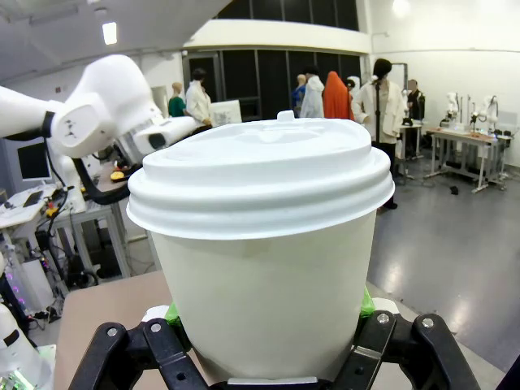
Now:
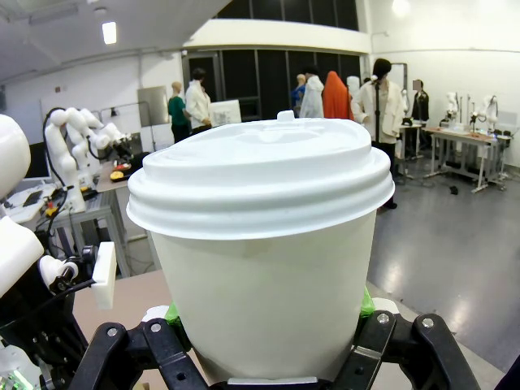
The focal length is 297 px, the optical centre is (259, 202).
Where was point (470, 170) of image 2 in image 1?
[470, 170]
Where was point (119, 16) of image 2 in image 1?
[120, 16]
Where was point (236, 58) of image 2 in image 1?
[236, 59]
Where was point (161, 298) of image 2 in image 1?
[161, 298]
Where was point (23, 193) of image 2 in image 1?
[24, 194]
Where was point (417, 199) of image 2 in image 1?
[417, 199]
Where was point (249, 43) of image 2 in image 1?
[249, 43]
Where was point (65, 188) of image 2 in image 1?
[65, 188]
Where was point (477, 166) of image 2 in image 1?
[477, 166]
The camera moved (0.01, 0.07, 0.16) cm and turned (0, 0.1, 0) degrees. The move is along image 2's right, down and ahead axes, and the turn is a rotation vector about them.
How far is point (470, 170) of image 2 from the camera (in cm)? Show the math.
Match in image 1: (470, 170)
Lens distortion: too large to triangulate
Estimated depth ≈ 424.2 cm
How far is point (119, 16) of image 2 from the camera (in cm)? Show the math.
Match in image 1: (120, 16)
Lens distortion: too large to triangulate
Estimated depth ≈ 278.2 cm
